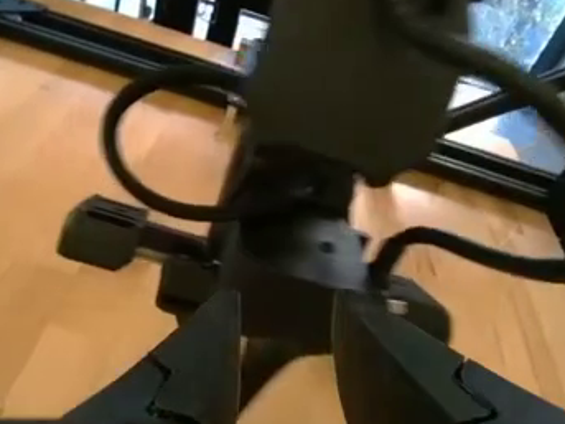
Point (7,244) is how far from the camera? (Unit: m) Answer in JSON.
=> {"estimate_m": 0.377}
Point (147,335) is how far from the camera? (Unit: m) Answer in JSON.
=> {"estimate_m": 0.360}
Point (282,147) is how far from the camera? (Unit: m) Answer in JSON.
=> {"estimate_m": 0.179}
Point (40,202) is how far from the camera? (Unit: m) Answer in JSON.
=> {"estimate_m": 0.422}
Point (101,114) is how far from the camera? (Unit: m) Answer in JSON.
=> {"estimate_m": 0.546}
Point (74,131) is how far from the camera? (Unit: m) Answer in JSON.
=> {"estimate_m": 0.511}
